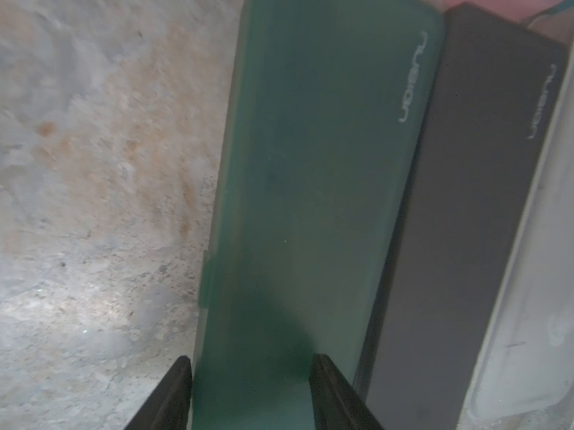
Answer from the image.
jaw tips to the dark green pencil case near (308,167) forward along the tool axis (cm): 3.3
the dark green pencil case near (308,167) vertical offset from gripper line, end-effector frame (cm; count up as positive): 6.4
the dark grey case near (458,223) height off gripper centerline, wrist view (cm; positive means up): 3.6
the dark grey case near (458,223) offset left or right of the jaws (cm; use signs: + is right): 10.0
